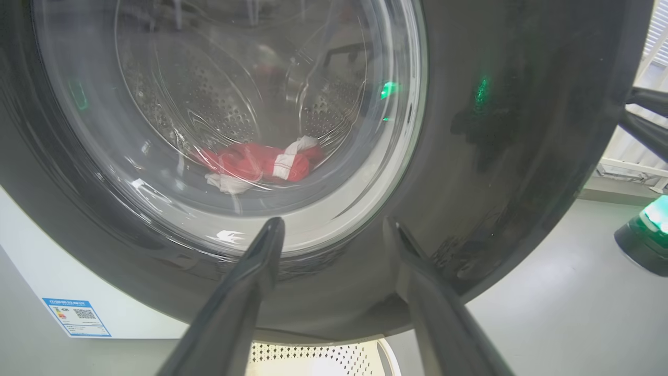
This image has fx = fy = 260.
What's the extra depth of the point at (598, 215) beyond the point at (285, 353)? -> 678 mm
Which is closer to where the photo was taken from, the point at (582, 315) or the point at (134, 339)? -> The point at (134, 339)
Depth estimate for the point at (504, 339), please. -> 563 mm
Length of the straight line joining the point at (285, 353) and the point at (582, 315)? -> 796 mm
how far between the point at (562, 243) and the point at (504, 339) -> 606 mm
